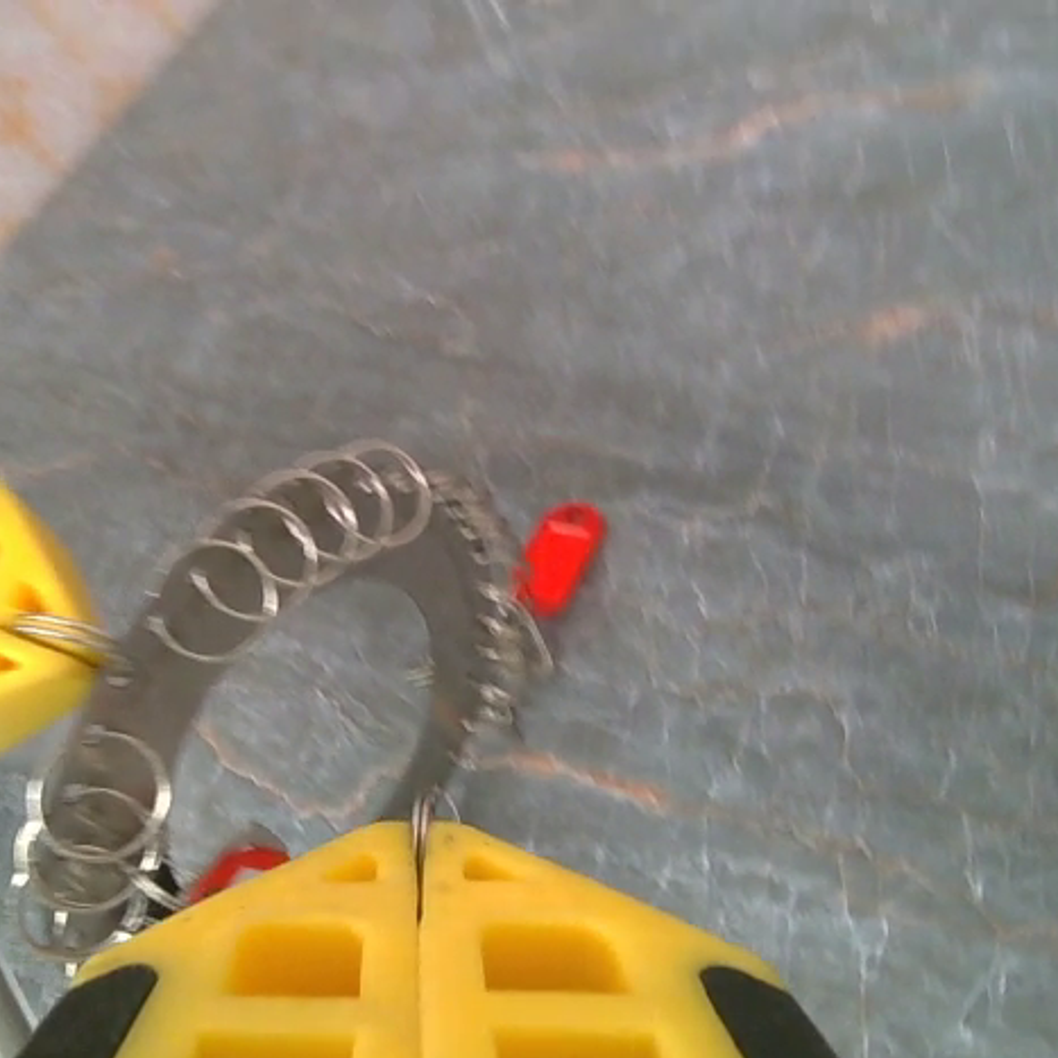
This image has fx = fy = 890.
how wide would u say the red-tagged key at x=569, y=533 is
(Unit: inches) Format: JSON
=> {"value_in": 0.8}
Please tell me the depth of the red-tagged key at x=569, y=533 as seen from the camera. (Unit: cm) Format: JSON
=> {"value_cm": 28.5}
